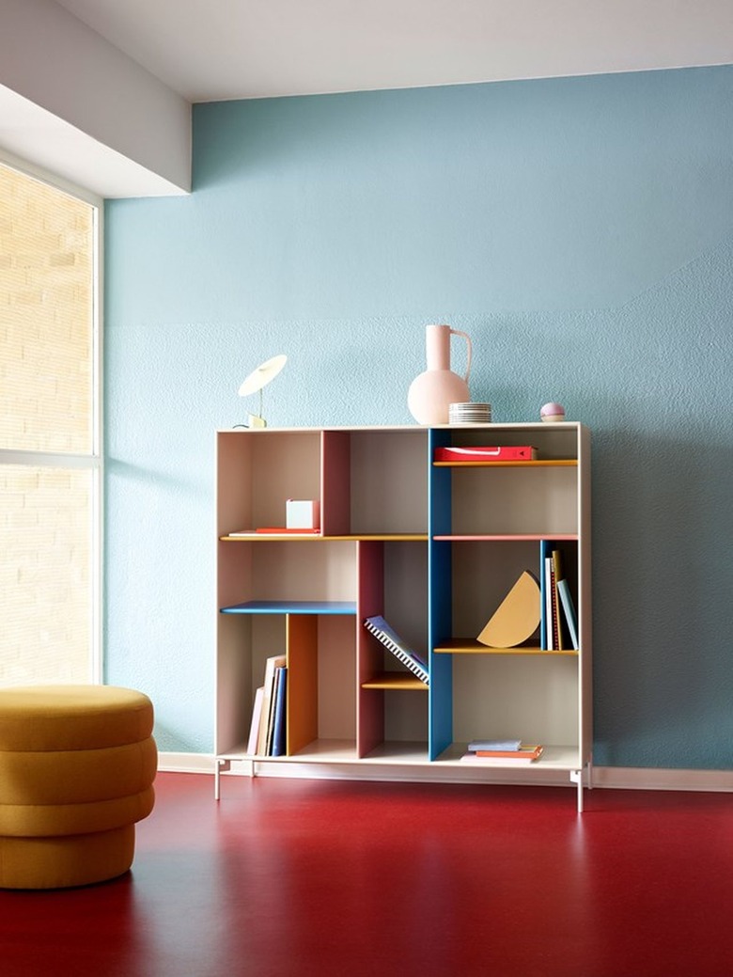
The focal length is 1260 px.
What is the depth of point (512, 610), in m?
5.047
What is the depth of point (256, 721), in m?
5.246
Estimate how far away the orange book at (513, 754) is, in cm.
503.1
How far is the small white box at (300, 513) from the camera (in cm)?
529.7
